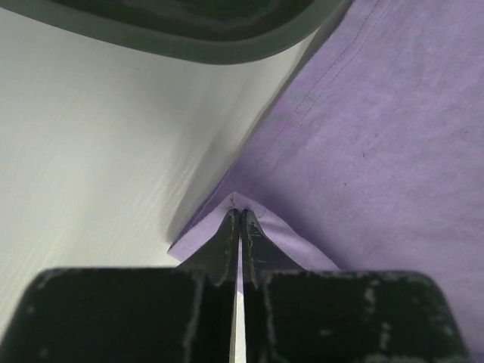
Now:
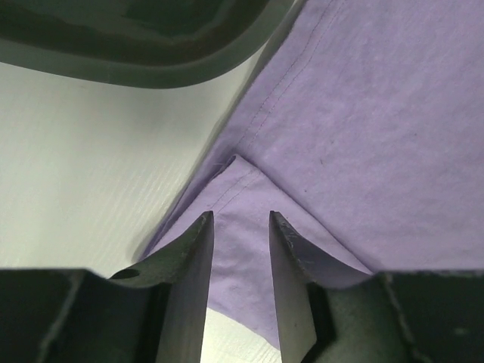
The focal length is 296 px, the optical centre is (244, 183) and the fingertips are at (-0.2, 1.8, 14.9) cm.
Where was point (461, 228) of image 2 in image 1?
out of view
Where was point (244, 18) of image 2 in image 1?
[297, 4]
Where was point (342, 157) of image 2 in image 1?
[385, 152]
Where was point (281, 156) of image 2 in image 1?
[323, 147]
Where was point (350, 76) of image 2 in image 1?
[400, 68]
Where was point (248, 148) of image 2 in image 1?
[290, 137]
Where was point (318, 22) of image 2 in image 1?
[371, 11]
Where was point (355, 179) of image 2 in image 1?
[397, 175]
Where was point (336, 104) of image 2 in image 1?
[384, 96]
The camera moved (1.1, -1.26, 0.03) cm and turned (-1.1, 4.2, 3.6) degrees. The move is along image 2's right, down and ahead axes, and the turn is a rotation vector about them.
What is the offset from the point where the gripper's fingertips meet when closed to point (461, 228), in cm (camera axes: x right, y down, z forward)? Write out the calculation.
Match in image 1: out of view, so can't triangulate
Depth ≈ 22.9 cm
Right of the camera ≈ 17.0 cm
Down from the camera ≈ 3.4 cm
Offset = (right, down, depth) − fingertips = (17.0, 3.4, 22.9) − (-0.2, 1.8, 14.9) = (17.2, 1.6, 8.0) cm
Between the fingers? no
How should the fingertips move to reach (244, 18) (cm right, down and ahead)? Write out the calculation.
Match in image 1: (297, 4)
Lens distortion: small
With the camera's turn undone = (297, 4) rotated by (1.1, -4.2, -3.6) degrees = (264, -5)
Parallax in y = -5 − 18 = -23 px
Pixels from centre = -5 − 183 = -188 px
Depth = (focal length × move down − pixels from centre × move ahead) ÷ parallax = (296 × (-1.26) − (-188) × 0.03) ÷ (-23) = (-372.96 − (-5.64)) ÷ (-23) = -367.32 ÷ (-23) = 16.0 cm
Right of the camera = (x − centre x) × depth ÷ focal length = (244 − 244) × 16.0 ÷ 296 = 0.0 cm
Down from the camera = (y − centre y) × depth ÷ focal length = (18 − 183) × 16.0 ÷ 296 = -8.9 cm
Offset = (right, down, depth) − fingertips = (0.0, -8.9, 16.0) − (-0.2, 1.8, 14.9) = (0.2, -10.7, 1.1) cm
Between the fingers? no
